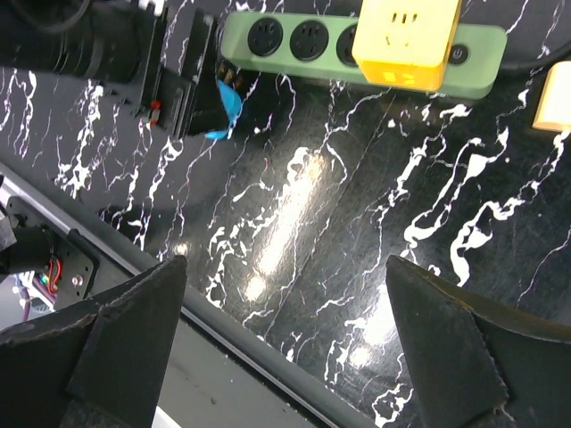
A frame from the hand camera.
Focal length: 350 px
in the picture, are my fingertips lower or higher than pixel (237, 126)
lower
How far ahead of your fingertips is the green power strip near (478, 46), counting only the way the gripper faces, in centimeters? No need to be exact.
roughly 18 centimeters
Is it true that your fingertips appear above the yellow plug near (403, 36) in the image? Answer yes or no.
no
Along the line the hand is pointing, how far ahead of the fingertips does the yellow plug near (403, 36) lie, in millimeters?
roughly 151 millimeters
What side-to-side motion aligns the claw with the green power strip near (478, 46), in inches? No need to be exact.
right by 6 inches
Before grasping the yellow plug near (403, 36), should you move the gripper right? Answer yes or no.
yes
